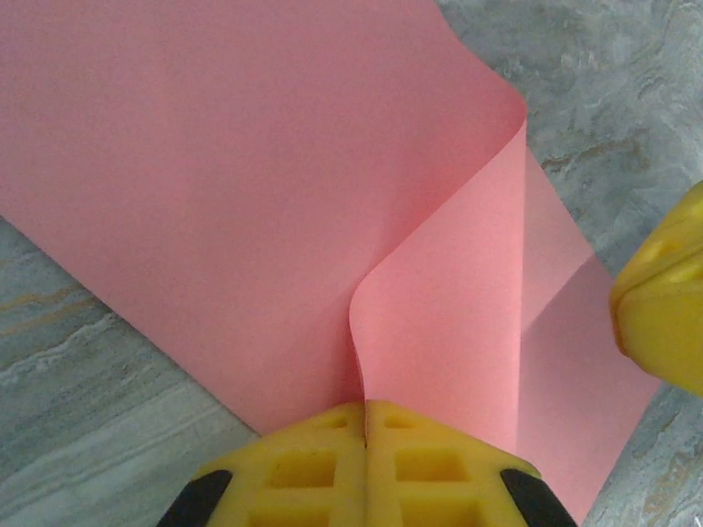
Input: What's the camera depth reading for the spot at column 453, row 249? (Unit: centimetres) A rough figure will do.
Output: About 11 cm.
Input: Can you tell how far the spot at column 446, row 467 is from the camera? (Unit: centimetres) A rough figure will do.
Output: It's roughly 7 cm from the lens.
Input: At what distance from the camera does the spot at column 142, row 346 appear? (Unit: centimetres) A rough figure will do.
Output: It's 8 cm away.
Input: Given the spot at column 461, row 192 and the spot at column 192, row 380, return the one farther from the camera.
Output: The spot at column 461, row 192 is further away.
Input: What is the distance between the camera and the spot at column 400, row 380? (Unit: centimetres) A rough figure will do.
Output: Approximately 10 cm.
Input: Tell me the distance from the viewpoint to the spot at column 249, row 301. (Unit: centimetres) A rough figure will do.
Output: Estimated at 8 cm.
